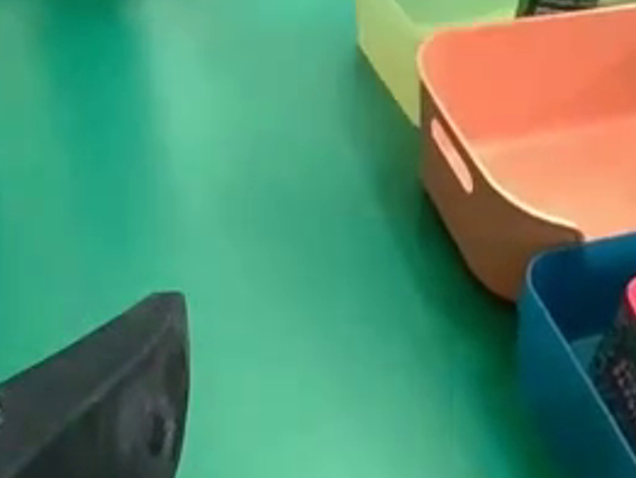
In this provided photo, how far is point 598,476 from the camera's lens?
29.9 centimetres

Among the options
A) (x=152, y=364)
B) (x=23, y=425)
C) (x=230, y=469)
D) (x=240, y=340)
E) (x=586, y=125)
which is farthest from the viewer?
(x=586, y=125)

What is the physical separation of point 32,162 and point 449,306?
247mm

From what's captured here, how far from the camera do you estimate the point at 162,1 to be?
57.4 cm

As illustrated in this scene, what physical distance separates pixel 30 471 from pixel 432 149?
35.5 cm

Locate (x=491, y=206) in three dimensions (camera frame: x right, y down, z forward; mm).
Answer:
(78, -15, 354)

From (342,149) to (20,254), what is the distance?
7.43 inches

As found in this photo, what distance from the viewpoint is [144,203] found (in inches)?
17.06

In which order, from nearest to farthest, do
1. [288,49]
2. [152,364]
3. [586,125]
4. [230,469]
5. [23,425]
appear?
[23,425] → [152,364] → [230,469] → [586,125] → [288,49]

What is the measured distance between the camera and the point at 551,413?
1.078ft

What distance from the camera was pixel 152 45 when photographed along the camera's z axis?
53.7 cm

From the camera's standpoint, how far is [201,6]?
1.875 feet

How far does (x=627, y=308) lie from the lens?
30.1 centimetres

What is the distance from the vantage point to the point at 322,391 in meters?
0.360

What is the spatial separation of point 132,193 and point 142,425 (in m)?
0.361

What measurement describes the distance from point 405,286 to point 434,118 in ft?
0.284

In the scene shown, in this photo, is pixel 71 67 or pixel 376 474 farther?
pixel 71 67

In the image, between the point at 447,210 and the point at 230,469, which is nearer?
the point at 230,469

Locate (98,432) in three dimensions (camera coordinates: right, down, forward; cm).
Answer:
(-2.1, 1.8, 7.7)

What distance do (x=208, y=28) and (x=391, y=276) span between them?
0.828 ft

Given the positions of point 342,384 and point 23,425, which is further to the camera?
point 342,384

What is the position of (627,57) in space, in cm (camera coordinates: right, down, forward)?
(18.8, -11.0, 46.5)

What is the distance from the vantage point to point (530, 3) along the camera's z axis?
1.622ft
